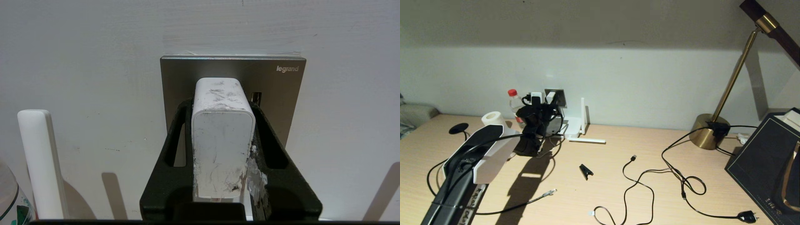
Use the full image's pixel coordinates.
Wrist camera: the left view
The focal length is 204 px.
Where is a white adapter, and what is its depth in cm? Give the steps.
Position in the image: (223, 138)
Edges: (191, 138), (252, 140)
Size in pixels = sqrt((252 - 191)**2 + (140 - 138)**2) = 61 px
True size ~ 3.0 cm
Depth = focal length * true size / size in pixels = 204 * 3.0 / 61 = 10.0 cm
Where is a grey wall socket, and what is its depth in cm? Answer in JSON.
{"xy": [281, 93], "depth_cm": 13.1}
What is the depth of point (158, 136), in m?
0.161
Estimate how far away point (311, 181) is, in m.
0.174
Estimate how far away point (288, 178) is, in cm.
7.5
